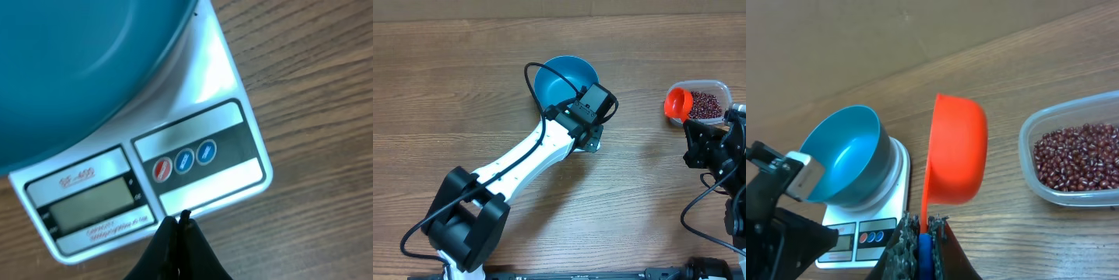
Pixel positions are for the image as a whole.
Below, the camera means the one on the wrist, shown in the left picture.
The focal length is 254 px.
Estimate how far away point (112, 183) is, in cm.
15.4
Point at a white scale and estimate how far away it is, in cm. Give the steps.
Position in the image: (197, 156)
Endpoints: (11, 181), (245, 91)
Apparent size = sqrt((245 - 11)^2 + (181 - 91)^2) = 251 px
Real size: about 15.1 cm
Distance = focal length * real size / apparent size = 254 * 15.1 / 251 = 15.3 cm
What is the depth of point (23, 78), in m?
0.132
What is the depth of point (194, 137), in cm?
14.9
